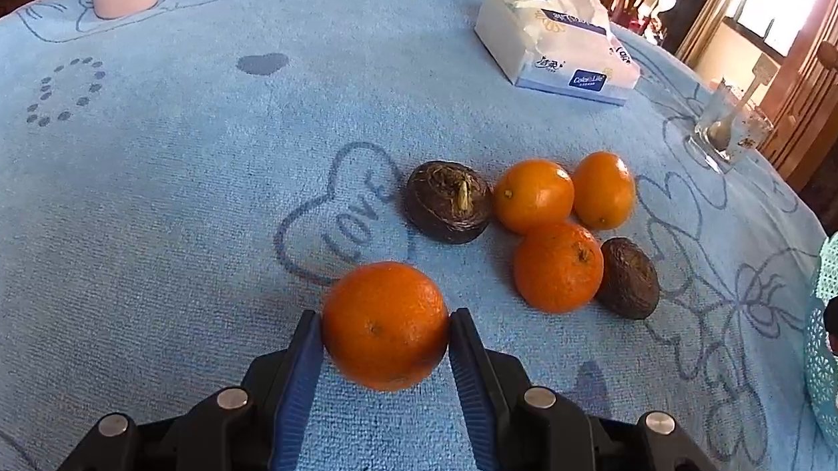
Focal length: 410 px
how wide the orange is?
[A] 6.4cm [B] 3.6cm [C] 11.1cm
B
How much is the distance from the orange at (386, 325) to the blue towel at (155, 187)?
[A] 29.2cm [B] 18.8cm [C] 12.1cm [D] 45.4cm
C
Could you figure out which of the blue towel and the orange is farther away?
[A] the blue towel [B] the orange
A
